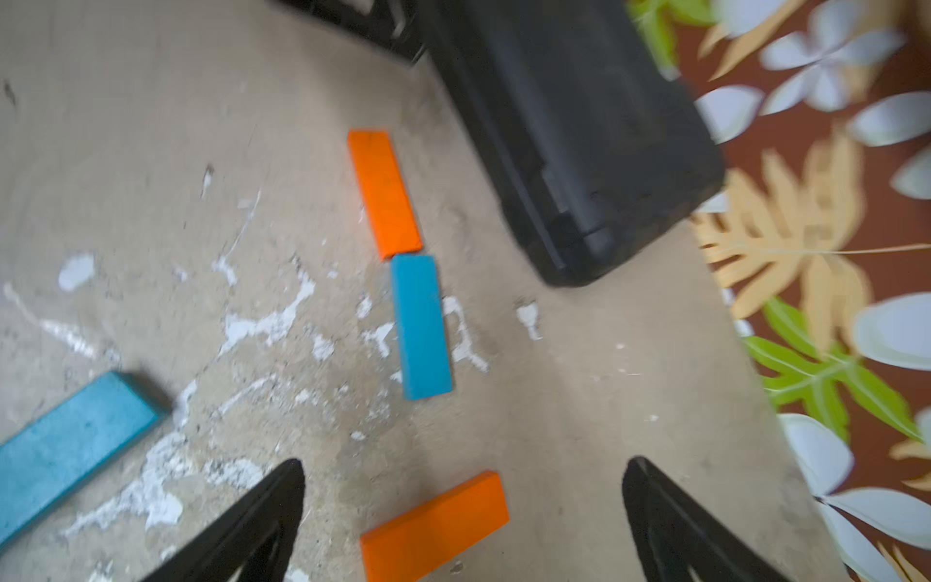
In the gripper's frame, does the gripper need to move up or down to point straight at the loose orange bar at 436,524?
Down.
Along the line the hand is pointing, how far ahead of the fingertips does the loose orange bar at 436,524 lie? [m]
0.052 m.
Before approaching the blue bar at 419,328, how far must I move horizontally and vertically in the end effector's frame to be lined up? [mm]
29 mm to the left and 28 mm down.
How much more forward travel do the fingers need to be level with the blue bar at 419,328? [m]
0.118 m.
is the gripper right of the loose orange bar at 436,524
Yes.
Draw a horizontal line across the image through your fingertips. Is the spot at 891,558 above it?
No.
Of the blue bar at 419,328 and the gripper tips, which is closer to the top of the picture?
The blue bar at 419,328.
